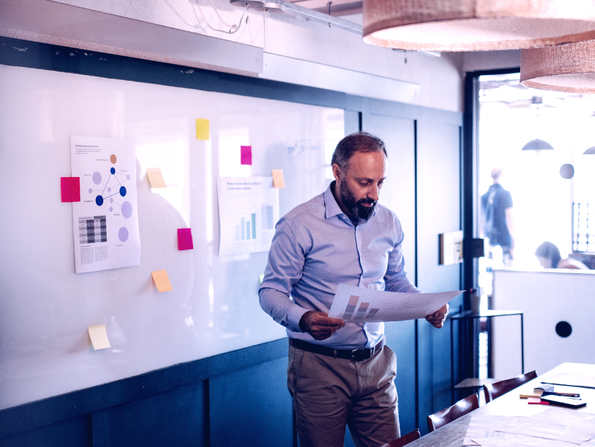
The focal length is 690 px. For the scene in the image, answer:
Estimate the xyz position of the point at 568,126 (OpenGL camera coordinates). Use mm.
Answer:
(2145, 765, -5306)

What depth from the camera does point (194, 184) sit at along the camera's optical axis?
10.8ft

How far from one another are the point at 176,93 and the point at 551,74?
1.83 meters

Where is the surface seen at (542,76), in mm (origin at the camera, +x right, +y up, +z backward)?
(685, 412, -1884)

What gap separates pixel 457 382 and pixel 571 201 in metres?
1.72

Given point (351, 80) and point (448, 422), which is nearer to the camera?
point (448, 422)

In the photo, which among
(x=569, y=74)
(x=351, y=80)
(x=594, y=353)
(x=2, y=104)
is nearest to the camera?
(x=569, y=74)

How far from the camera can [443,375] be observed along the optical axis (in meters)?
5.35

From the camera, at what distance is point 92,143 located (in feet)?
9.22

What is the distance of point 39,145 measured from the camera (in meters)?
2.64

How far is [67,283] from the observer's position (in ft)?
8.98

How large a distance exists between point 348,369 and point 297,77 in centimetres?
167

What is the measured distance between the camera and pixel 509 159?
5.53 metres

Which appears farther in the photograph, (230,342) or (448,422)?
(230,342)

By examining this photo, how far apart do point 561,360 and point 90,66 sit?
421cm

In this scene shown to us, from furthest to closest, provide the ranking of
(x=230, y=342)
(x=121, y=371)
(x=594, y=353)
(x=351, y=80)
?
(x=594, y=353) > (x=351, y=80) > (x=230, y=342) > (x=121, y=371)

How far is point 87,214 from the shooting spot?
279cm

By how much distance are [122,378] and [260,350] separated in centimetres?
88

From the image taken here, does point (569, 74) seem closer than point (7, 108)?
Yes

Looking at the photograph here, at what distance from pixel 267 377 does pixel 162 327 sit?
82 centimetres

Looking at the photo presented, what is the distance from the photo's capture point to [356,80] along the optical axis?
13.8 ft

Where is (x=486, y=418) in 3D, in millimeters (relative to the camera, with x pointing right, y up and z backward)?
(747, -770, -2667)

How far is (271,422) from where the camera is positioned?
3753 mm
